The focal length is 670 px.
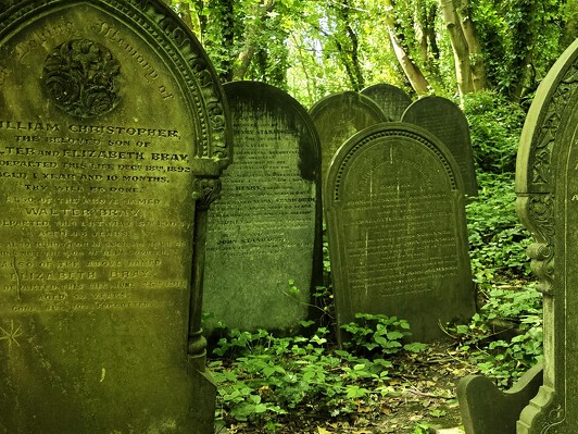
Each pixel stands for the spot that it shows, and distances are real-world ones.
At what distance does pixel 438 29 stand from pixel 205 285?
57.2ft

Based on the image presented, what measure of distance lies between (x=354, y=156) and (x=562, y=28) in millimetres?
12129

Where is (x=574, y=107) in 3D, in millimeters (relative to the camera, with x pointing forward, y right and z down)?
(2916, 1300, -503)

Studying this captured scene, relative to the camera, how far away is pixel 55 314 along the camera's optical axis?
370cm

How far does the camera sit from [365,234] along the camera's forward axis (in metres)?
5.81

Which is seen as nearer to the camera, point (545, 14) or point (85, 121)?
point (85, 121)

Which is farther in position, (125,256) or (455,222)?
(455,222)

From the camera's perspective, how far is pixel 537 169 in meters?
2.87

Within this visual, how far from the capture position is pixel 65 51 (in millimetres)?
3627

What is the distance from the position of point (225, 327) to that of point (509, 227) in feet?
14.6

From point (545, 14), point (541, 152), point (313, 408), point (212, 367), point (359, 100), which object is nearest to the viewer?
point (541, 152)

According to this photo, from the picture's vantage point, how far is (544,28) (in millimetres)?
14234

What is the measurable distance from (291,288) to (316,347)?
623 mm

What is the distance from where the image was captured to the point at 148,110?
3762 millimetres

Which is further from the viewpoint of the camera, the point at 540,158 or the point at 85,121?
the point at 85,121

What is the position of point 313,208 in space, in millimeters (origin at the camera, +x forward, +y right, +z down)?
(6284, 239, -80)

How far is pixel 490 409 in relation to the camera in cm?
312

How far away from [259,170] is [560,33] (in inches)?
454

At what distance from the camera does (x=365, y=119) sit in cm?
938

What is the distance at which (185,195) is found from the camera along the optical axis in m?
3.84

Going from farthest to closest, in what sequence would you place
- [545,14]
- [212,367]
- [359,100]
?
[545,14], [359,100], [212,367]

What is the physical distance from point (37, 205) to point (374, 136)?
3055 mm

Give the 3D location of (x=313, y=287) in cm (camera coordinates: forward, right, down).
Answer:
(633, 24, 67)
